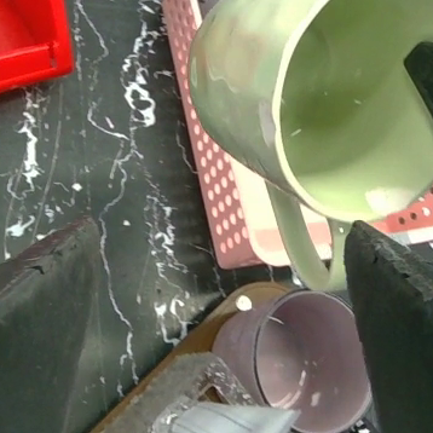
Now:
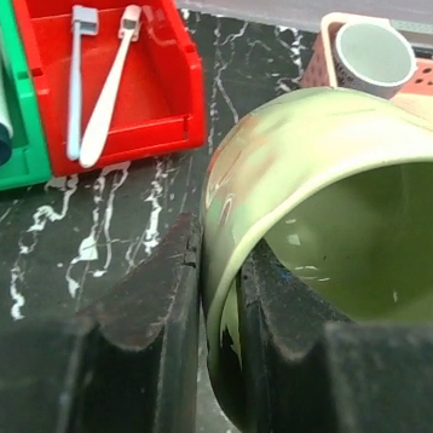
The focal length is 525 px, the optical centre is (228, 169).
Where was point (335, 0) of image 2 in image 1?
out of view
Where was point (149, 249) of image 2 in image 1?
[30, 180]
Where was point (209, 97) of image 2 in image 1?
[72, 22]
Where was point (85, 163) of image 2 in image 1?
out of view
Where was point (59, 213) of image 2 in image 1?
out of view
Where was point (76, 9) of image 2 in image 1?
out of view
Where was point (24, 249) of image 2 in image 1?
out of view
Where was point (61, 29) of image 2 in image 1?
out of view
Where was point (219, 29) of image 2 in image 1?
out of view
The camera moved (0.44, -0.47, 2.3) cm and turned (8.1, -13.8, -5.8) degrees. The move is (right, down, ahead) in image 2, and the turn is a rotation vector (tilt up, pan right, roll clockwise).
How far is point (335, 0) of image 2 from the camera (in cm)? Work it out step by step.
In image 1: out of view, so can't triangulate
Estimated depth ≈ 52.7 cm
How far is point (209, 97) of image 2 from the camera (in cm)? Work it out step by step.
In image 1: (72, 22)
Lens distortion: small
With the camera's turn undone = (72, 22) rotated by (-8.1, 13.8, 5.8) degrees = (216, 96)
Parallax in x = 216 − 209 = 7 px, too small to triangulate
Estimated depth ≈ 47.9 cm
